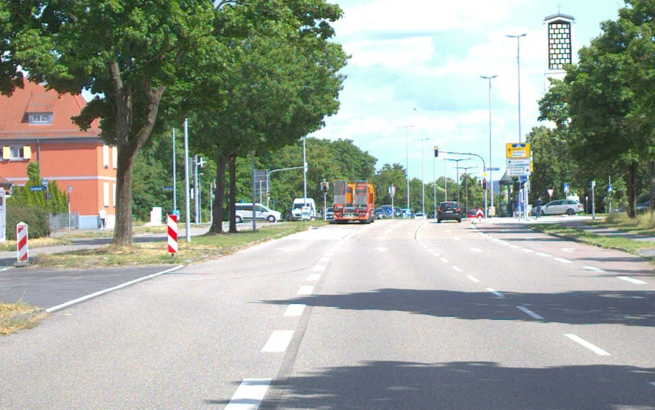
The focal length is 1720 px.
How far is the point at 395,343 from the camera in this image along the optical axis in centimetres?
1992

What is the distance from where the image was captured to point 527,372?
16.7m

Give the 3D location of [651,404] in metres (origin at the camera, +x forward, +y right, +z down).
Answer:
(14.14, 2.68, 1.64)

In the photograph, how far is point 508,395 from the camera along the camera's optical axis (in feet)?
48.2

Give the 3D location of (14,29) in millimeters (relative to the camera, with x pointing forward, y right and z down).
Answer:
(48309, -8757, -4853)

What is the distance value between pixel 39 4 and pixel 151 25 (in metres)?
8.70

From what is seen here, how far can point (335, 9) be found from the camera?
52035 mm

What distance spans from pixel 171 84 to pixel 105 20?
511 centimetres

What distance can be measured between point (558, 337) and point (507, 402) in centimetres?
752

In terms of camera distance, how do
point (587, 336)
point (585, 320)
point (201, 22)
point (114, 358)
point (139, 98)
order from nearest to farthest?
1. point (114, 358)
2. point (587, 336)
3. point (585, 320)
4. point (201, 22)
5. point (139, 98)

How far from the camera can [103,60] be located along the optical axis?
5336 centimetres

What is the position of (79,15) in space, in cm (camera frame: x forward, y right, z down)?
(4965, -711, -540)

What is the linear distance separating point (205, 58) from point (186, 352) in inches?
1162

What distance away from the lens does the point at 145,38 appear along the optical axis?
46.8m

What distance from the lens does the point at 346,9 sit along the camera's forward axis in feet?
171

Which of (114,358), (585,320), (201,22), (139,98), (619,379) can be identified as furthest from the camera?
(139,98)

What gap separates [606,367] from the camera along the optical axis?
1739 cm

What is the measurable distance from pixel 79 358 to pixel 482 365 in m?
4.30

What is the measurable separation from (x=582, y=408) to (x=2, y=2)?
37138mm

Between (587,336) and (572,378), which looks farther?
(587,336)

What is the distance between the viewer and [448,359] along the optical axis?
18039 millimetres

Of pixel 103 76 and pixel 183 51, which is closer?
pixel 103 76
